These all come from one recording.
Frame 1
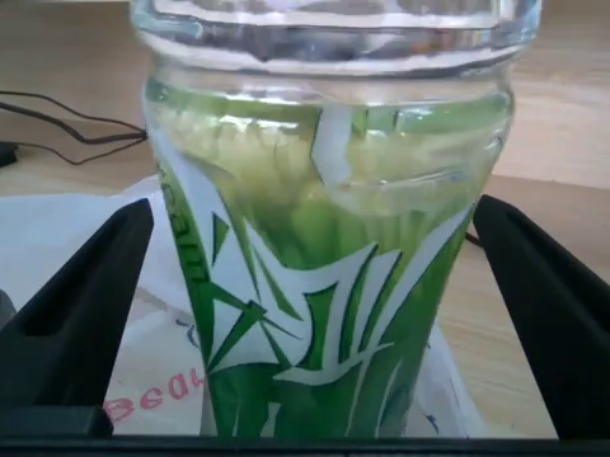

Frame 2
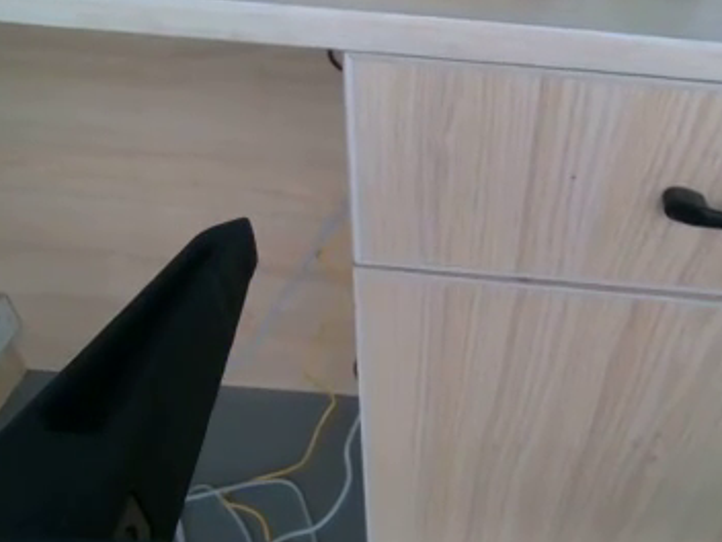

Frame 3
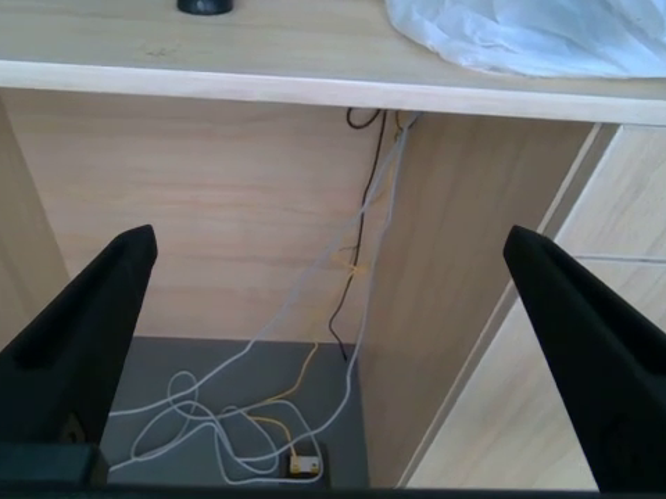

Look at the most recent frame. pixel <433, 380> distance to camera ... 74.0cm
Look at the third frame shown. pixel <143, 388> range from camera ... 121.3cm
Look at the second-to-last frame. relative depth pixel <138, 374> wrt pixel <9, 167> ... -103.8cm
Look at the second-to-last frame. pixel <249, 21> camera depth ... 33.1cm
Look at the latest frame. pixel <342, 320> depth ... 130.1cm
